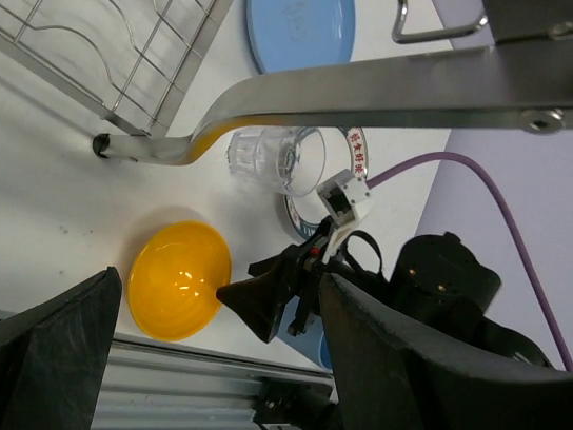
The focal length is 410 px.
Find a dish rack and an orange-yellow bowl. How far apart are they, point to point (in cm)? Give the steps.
Dish rack: pixel (121, 42), depth: about 38.1 cm
Orange-yellow bowl: pixel (177, 274), depth: about 46.0 cm
Gap in the image plane: about 22.7 cm
Depth gap = 46.0 - 38.1 = 7.9 cm
Total distance = sqrt(gap in the image plane^2 + depth gap^2) = sqrt(22.7^2 + 7.9^2) = 24.0 cm
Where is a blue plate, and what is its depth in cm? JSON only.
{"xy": [301, 19], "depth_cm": 52.4}
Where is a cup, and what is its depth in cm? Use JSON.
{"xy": [277, 158], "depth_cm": 49.2}
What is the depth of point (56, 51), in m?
0.345
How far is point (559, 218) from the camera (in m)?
0.769
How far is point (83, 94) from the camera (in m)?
0.344
